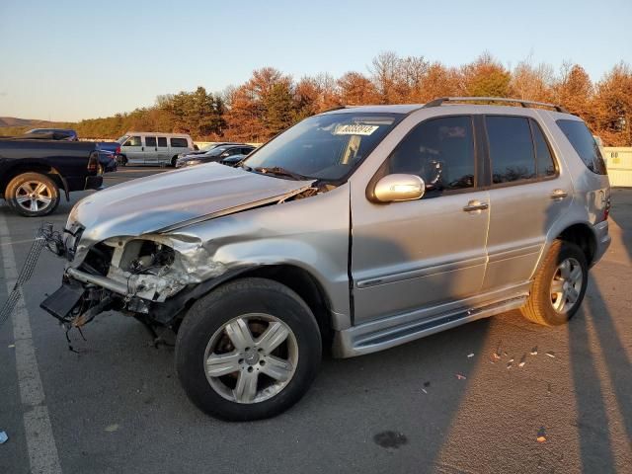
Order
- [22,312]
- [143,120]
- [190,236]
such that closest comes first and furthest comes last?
1. [190,236]
2. [22,312]
3. [143,120]

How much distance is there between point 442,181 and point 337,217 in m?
0.95

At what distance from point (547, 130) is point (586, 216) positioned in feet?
2.76

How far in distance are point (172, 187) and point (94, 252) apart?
63cm

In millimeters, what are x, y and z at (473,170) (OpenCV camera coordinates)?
(1143, -484, 3705)

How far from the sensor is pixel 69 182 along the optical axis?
9.70m

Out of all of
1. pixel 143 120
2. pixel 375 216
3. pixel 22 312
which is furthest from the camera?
pixel 143 120

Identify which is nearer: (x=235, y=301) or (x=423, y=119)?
(x=235, y=301)

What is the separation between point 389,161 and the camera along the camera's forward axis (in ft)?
10.8

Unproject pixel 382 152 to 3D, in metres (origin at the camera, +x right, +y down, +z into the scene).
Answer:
(0.43, -0.54, 3.29)

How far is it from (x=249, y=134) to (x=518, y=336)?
5311cm

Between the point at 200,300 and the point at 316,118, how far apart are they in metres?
2.16

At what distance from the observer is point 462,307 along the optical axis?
3.76m

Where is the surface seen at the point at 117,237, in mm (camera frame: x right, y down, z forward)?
(-1099, 3, 2820)

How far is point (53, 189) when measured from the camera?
31.5 ft

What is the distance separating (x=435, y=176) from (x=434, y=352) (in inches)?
54.7

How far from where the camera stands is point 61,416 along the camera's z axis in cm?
294

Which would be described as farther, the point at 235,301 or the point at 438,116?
the point at 438,116

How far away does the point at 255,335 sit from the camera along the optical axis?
2.93 meters

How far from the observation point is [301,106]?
53000 millimetres

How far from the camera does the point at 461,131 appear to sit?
374 cm

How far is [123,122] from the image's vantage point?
67.8 m
